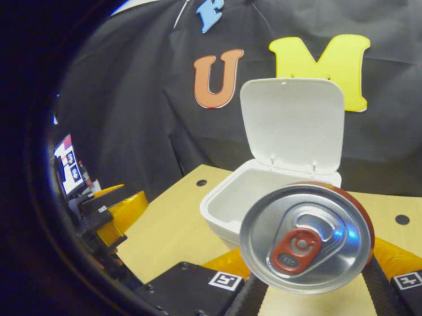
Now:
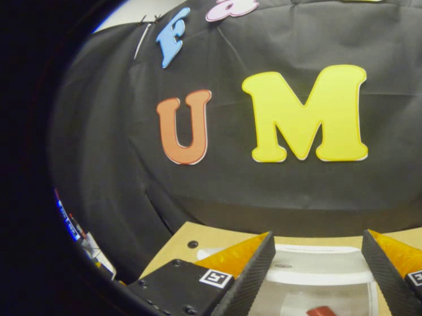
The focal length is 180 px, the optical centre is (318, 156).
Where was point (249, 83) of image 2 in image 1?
[275, 44]
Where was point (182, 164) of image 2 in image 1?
[209, 108]
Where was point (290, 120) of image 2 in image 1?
[304, 73]
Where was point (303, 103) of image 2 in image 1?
[316, 60]
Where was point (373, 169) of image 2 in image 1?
[370, 122]
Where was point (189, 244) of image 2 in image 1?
[198, 183]
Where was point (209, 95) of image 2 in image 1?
[241, 53]
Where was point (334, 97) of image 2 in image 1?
[341, 58]
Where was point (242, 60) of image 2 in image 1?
[271, 28]
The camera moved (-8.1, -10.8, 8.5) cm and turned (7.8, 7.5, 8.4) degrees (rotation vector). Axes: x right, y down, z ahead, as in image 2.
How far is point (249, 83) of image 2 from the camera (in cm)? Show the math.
In image 1: (275, 44)
Lens distortion: too large to triangulate
Depth ≈ 46.5 cm
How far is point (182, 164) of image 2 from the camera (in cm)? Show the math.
In image 1: (209, 108)
Lens distortion: too large to triangulate
Depth ≈ 55.0 cm
